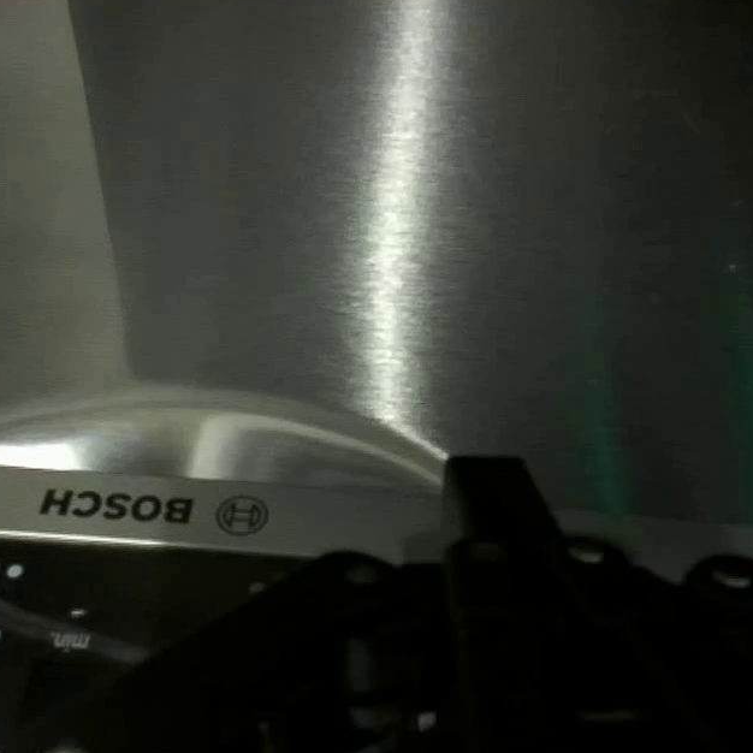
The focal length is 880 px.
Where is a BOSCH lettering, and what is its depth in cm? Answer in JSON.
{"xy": [77, 502], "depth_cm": 19.6}
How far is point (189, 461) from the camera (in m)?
0.230
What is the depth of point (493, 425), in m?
0.248
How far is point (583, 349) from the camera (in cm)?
27.7
